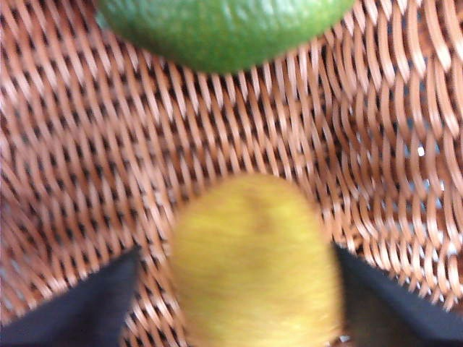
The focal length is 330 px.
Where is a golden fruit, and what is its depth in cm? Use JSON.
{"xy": [253, 264], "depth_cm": 9.6}
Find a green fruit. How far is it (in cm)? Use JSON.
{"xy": [225, 30], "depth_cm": 9.1}
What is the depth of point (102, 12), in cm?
9.9
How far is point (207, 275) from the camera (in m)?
0.099
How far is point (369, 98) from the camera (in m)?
0.120
